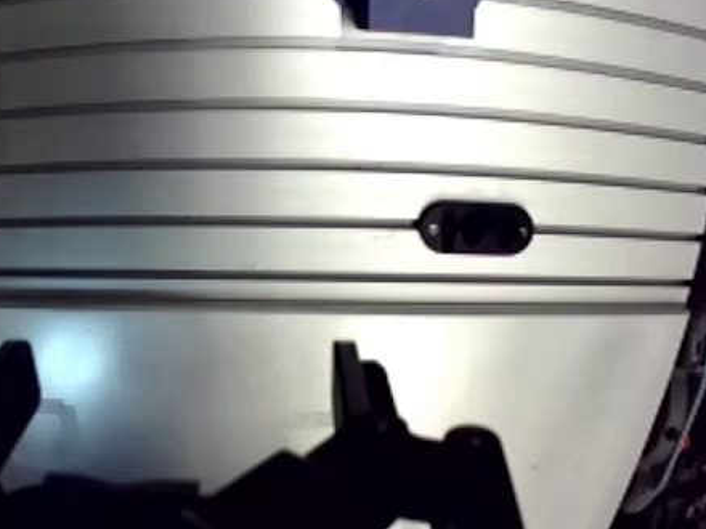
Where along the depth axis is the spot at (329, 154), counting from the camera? 19.6 in.
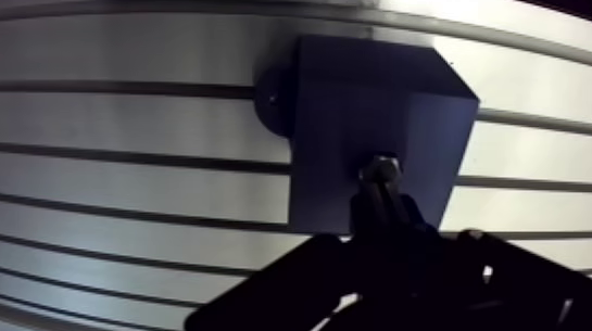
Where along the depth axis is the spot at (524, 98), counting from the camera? 9.0 in.
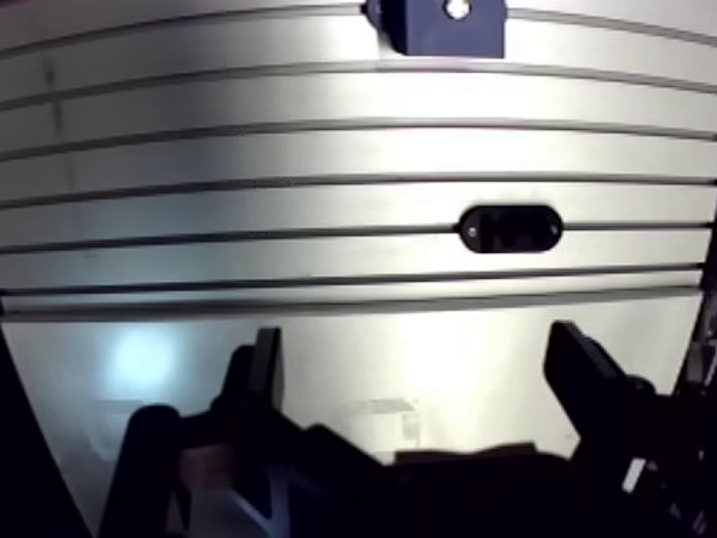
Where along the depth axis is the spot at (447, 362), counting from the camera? 22.1 in.
